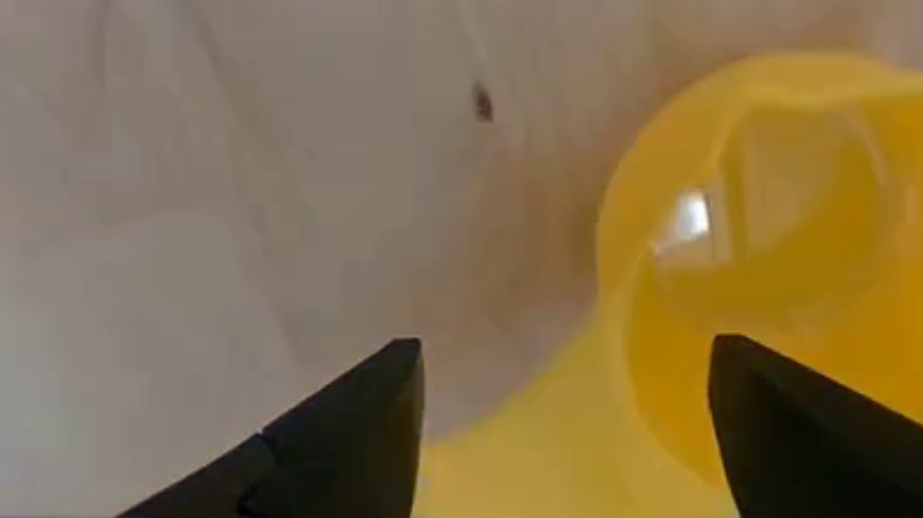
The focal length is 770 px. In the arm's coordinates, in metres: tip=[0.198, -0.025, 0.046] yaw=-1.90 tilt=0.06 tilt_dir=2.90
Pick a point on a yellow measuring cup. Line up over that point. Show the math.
Yellow measuring cup: at (863, 256)
Spot straight below the gripper: (542, 227)
Gap right in the image ≈ 0.064 m
Gap up in the image ≈ -0.004 m
Image right, in the arm's axes = (cos(yaw), sin(yaw)) = (cos(-1.90), sin(-1.90)) = (-0.323, -0.946)
Image up, in the arm's axes = (-sin(yaw), cos(yaw)) = (0.946, -0.323)
Move = gap right · image right + gap up · image up = 0.064 · (-0.323, -0.946) + (-0.004) · (0.946, -0.323) = (-0.024, -0.059) m
New position = tip + move = (0.198, -0.025) + (-0.024, -0.059) = (0.174, -0.084) m
Distance to move = √((-0.024)² + (-0.059)²) = 0.064 m
Lined up before the move (within 0.02 m)? 0.064 ≥ 0.02, so no
